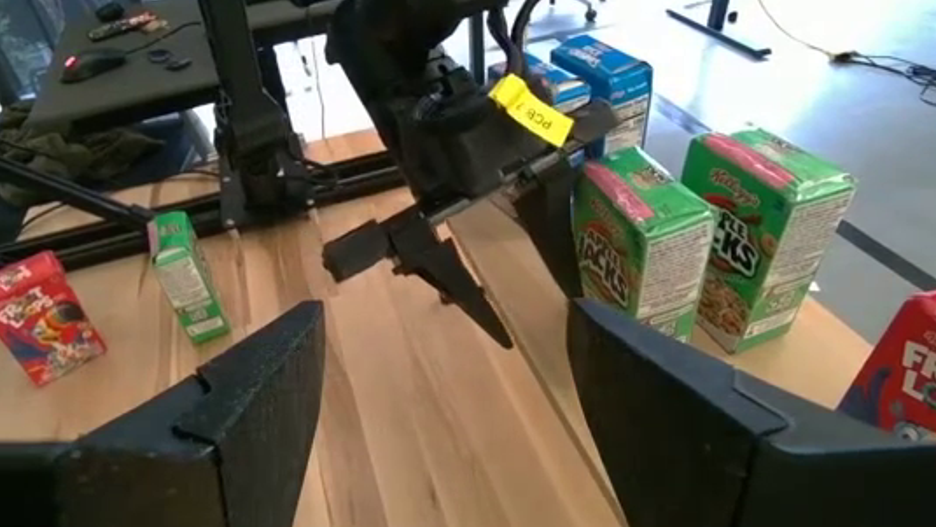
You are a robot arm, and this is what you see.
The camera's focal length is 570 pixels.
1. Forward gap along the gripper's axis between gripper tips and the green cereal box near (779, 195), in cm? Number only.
17.7
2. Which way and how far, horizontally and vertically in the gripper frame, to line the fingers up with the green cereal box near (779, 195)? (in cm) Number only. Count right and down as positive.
[18.2, 3.1]
